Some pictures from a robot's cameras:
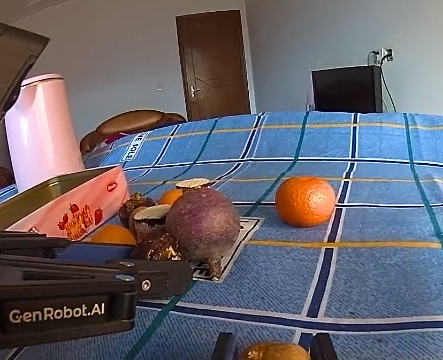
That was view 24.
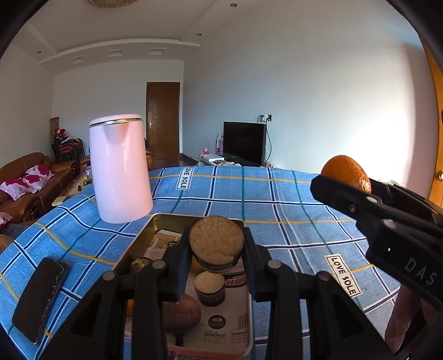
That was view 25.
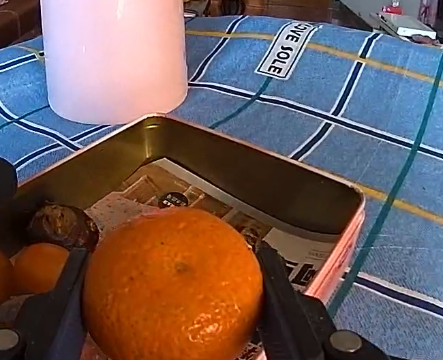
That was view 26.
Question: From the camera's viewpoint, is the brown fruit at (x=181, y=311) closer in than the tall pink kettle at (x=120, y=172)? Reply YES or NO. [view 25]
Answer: YES

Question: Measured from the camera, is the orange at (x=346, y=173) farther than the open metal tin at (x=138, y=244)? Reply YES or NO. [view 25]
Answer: NO

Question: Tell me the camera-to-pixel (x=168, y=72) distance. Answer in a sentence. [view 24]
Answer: In camera coordinates, pixel (x=168, y=72) has a depth of 4.31 m.

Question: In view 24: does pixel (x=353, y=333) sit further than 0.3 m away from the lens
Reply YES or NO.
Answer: NO

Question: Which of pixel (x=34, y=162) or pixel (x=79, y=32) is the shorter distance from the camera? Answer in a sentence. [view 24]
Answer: In the comparison between pixel (x=34, y=162) and pixel (x=79, y=32), the closer to the camera is pixel (x=34, y=162).

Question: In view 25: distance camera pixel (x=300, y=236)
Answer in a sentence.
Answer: In camera coordinates, pixel (x=300, y=236) has a depth of 0.28 m.

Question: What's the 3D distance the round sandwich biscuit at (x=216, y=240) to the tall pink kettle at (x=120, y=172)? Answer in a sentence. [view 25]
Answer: The tall pink kettle at (x=120, y=172) lies at a distance from the round sandwich biscuit at (x=216, y=240) of about 0.27 m.

